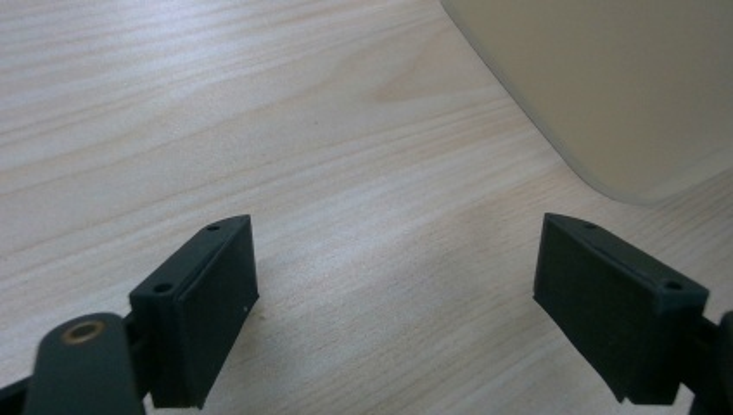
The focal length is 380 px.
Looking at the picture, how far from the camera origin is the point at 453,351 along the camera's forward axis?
11.0cm

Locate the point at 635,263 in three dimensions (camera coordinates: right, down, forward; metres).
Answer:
(0.051, 0.011, 0.071)

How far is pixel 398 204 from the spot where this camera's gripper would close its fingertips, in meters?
0.017

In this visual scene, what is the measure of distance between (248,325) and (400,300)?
0.045 meters

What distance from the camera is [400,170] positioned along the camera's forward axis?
13.5cm

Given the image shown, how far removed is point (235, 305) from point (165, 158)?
69mm

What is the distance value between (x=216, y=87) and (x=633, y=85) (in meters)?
0.141

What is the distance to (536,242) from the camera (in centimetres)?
13.0

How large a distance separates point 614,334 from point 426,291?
5.4 cm

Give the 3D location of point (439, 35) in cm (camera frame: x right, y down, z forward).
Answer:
(3.3, -7.8, 16.9)

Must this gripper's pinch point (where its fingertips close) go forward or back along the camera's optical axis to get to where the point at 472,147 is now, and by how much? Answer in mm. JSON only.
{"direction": "forward", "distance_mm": 30}

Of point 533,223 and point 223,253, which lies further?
point 533,223

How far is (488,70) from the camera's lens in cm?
16.4

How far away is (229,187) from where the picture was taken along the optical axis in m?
0.123

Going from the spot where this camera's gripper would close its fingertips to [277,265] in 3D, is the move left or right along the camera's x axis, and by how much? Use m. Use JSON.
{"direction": "left", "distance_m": 0.037}

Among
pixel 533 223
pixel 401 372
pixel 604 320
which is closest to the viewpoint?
pixel 604 320

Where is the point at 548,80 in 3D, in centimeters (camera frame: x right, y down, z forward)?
(6.9, -4.8, 14.0)

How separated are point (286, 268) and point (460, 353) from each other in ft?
0.189

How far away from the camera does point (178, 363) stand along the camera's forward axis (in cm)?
6.3

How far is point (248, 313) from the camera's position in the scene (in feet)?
0.344

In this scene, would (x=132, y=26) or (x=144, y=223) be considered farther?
(x=132, y=26)

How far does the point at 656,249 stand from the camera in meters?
0.135

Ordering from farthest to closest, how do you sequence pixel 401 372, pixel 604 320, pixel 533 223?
pixel 533 223 → pixel 401 372 → pixel 604 320

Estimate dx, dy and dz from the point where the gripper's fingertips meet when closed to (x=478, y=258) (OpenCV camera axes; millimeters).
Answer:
(27, 9, 11)

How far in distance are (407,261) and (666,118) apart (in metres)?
0.090

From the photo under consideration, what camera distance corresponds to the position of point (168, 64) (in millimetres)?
141

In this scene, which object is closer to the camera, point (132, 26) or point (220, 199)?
point (220, 199)
